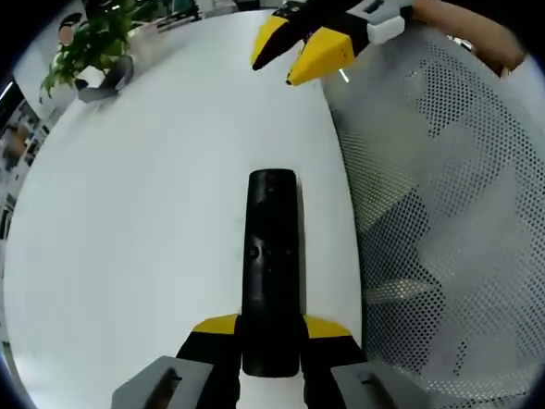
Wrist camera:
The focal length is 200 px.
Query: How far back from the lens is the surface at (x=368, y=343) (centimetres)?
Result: I'd say 11.0 centimetres.
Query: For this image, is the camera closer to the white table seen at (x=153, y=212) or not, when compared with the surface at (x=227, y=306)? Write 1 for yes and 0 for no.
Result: 0
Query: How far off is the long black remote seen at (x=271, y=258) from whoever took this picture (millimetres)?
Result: I'd estimate 118 millimetres.
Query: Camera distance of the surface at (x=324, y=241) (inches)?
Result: It's 5.7 inches away.
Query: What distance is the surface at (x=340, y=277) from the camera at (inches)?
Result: Roughly 5.2 inches.
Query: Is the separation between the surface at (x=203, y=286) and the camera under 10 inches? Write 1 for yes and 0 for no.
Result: 1
